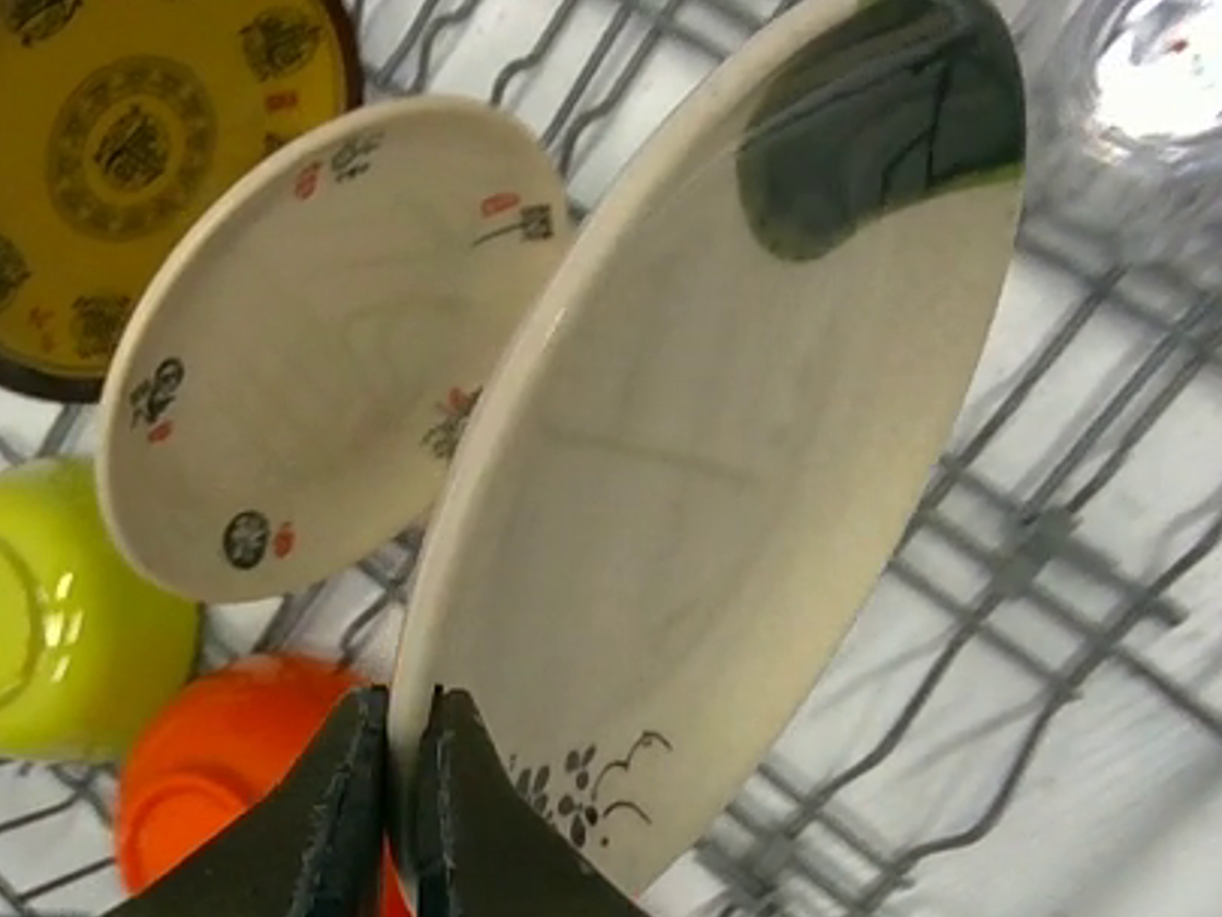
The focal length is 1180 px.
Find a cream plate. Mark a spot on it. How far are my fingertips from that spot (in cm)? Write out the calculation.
Where the fingertips would meet: pixel (400, 764), depth ≈ 14.8 cm
Cream plate: pixel (315, 342), depth ≈ 30.8 cm
Forward = object depth - fingertip depth = 30.8 - 14.8 = 16.0 cm
Right of the fingertips ≈ -3.1 cm
Down from the fingertips ≈ -8.4 cm
Distance = √(forward² + right² + down²) = √(16.0² + (-3.1)² + (-8.4)²) = 18.3 cm
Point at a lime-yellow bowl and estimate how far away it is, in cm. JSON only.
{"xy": [40, 650], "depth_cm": 37.3}
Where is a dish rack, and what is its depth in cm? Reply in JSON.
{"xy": [1105, 704], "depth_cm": 31.1}
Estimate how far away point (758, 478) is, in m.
0.196
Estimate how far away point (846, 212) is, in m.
0.165
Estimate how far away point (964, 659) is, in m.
0.322
